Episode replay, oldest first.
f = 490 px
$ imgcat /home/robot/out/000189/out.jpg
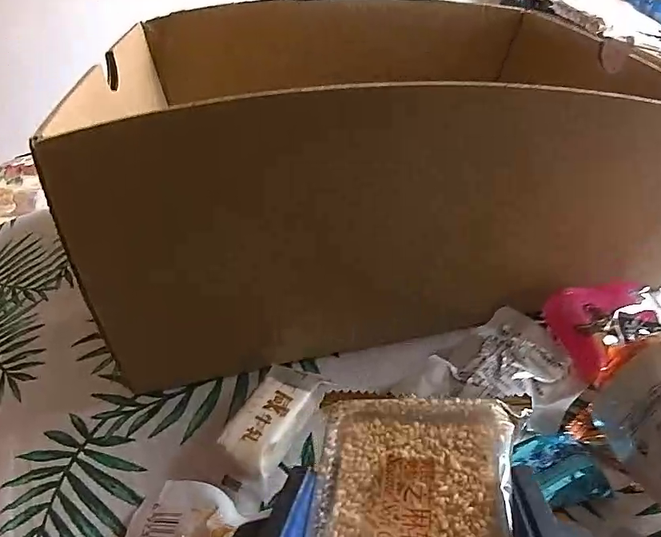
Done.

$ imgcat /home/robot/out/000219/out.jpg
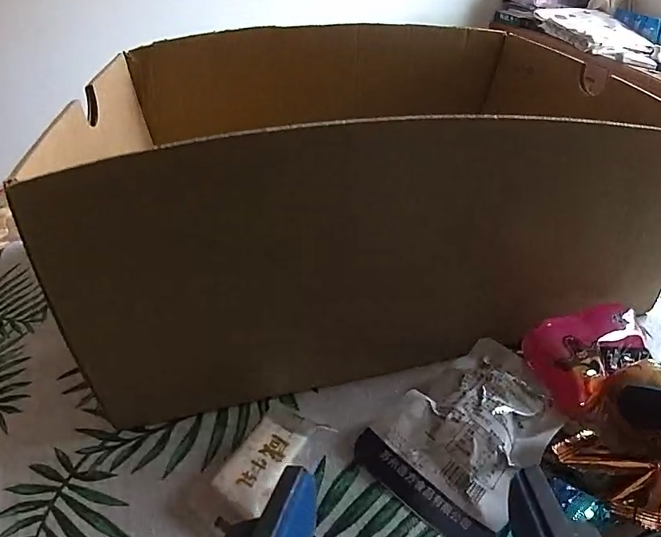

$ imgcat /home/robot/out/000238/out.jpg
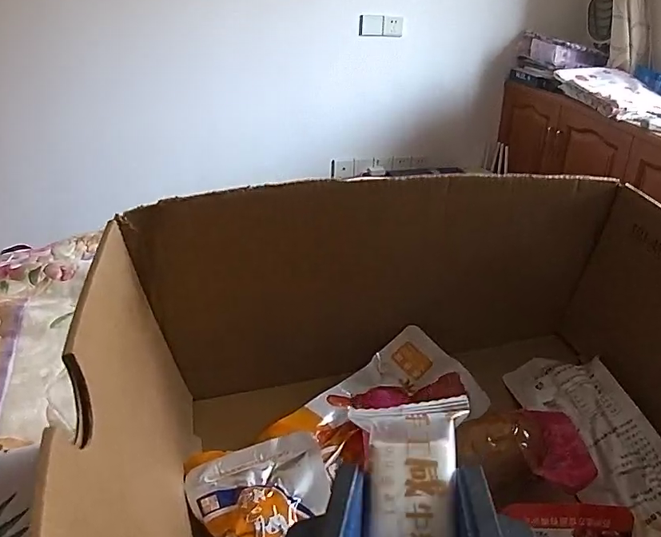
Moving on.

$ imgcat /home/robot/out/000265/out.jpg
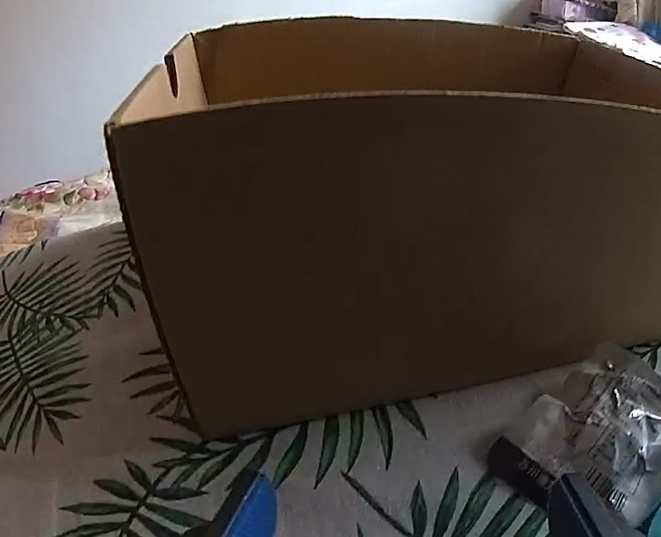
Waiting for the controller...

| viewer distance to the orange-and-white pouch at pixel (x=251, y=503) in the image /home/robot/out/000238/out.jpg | 188 millimetres. |
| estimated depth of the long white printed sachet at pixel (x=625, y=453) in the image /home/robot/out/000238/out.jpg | 212 millimetres. |
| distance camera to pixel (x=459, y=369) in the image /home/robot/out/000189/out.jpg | 195 millimetres. |
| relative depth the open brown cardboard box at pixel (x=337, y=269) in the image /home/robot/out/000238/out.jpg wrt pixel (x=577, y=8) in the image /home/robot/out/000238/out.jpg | -1578 millimetres. |
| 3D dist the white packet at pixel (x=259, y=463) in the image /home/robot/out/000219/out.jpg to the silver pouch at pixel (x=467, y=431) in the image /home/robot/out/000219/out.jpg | 80 millimetres. |
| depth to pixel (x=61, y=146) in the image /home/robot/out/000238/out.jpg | 1618 millimetres. |
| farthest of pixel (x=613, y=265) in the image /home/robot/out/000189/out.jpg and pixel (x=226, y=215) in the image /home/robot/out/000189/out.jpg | Pixel (x=613, y=265) in the image /home/robot/out/000189/out.jpg. |
